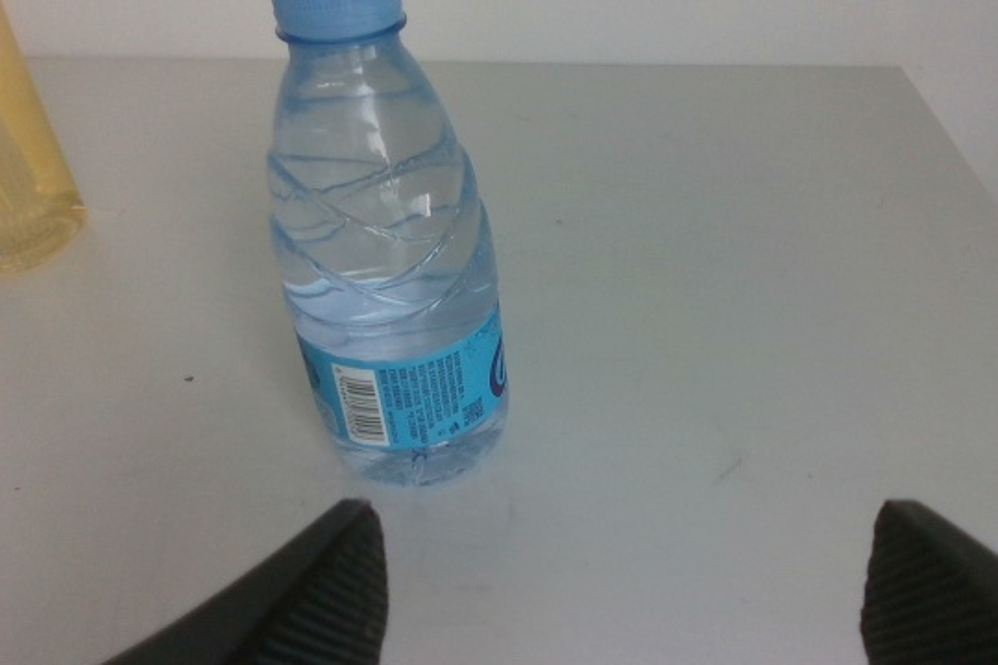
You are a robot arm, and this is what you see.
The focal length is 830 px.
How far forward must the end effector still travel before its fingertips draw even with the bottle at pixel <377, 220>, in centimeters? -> 12.0
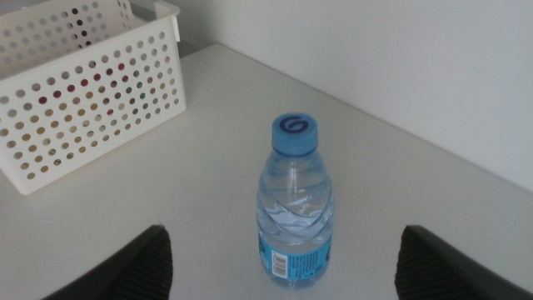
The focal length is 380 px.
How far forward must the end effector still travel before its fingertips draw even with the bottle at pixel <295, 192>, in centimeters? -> 14.0
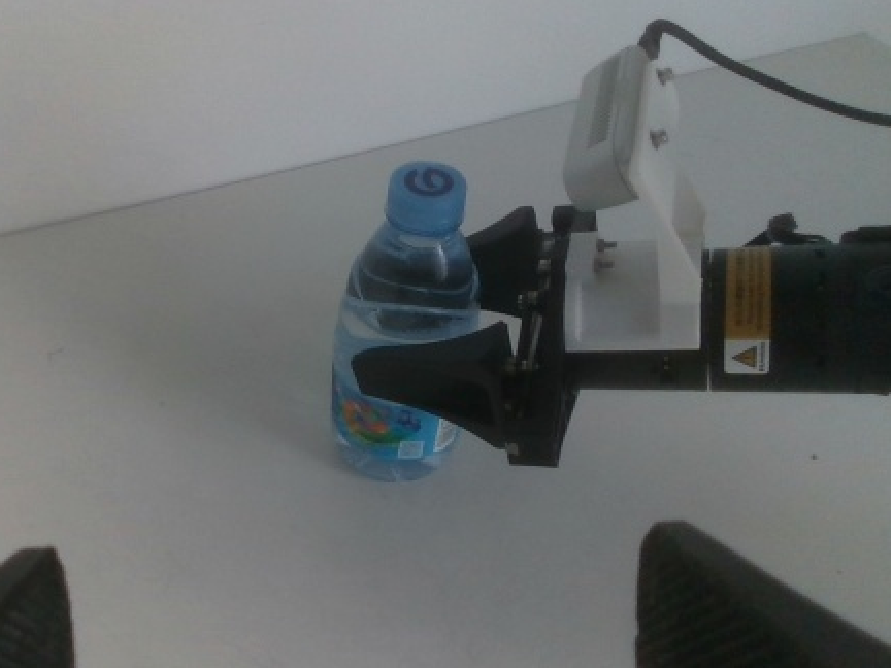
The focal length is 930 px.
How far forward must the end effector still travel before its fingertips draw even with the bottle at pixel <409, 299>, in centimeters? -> 25.6
